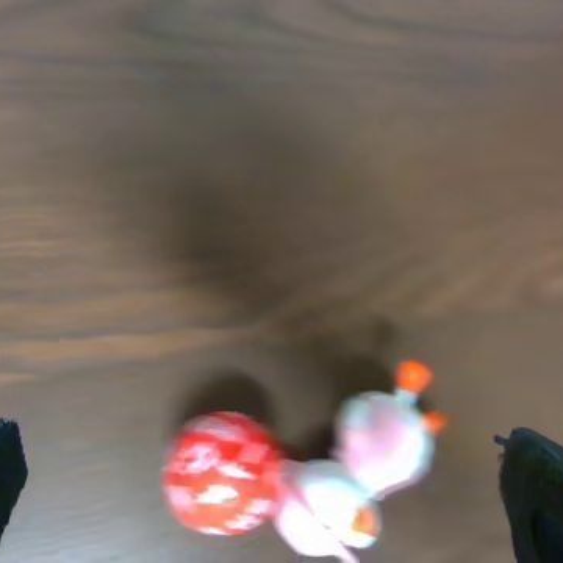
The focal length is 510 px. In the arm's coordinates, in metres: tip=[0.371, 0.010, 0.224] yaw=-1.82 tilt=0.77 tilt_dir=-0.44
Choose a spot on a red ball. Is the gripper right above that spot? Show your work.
Red ball: at (222, 473)
Going straight down, the gripper lands at: (193, 453)
Error right in the image ≈ 0.015 m
Error up in the image ≈ -0.009 m
Image right, in the arm's axes = (cos(yaw), sin(yaw)) = (cos(-1.82), sin(-1.82)) = (-0.247, -0.969)
Image up, in the arm's axes = (-sin(yaw), cos(yaw)) = (0.969, -0.247)
Move = error right × image right + error up × image up = 0.015 × (-0.247, -0.969) + (-0.009) × (0.969, -0.247) = (-0.012, -0.012) m
Goal = tip + move = (0.371, 0.010) + (-0.012, -0.012) = (0.359, -0.002) m
Distance to move = √((-0.012)² + (-0.012)²) = 0.017 m
Lined up (within 0.02 m)? 0.017 < 0.02, so yes
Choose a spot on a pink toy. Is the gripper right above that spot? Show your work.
Pink toy: at (362, 468)
Going straight down, the gripper lands at: (193, 453)
Error right in the image ≈ 0.097 m
Error up in the image ≈ -0.007 m
Image right, in the arm's axes = (cos(yaw), sin(yaw)) = (cos(-1.82), sin(-1.82)) = (-0.247, -0.969)
Image up, in the arm's axes = (-sin(yaw), cos(yaw)) = (0.969, -0.247)
Move = error right × image right + error up × image up = 0.097 × (-0.247, -0.969) + (-0.007) × (0.969, -0.247) = (-0.031, -0.092) m
Goal = tip + move = (0.371, 0.010) + (-0.031, -0.092) = (0.340, -0.082) m
Distance to move = √((-0.031)² + (-0.092)²) = 0.097 m
Lined up (within 0.02 m)? 0.097 ≥ 0.02, so no
